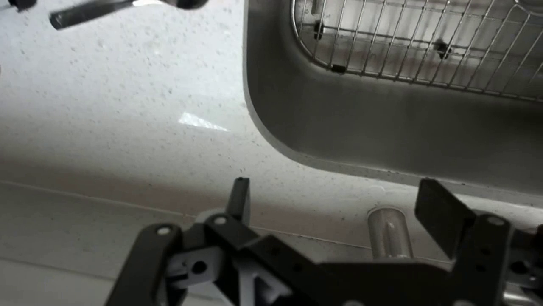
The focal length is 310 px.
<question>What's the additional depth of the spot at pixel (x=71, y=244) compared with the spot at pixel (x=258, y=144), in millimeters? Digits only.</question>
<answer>52</answer>
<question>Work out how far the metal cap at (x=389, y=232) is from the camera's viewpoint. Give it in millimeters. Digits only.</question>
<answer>340</answer>
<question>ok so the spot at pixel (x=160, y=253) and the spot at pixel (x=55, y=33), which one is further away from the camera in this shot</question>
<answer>spot at pixel (x=55, y=33)</answer>
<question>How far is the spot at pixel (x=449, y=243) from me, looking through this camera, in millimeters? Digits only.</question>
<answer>132</answer>
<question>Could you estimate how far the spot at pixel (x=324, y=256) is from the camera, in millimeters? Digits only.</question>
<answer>403</answer>
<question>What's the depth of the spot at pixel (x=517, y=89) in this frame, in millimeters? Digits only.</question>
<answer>476</answer>
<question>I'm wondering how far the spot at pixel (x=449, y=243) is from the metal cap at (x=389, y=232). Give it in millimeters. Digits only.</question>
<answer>220</answer>
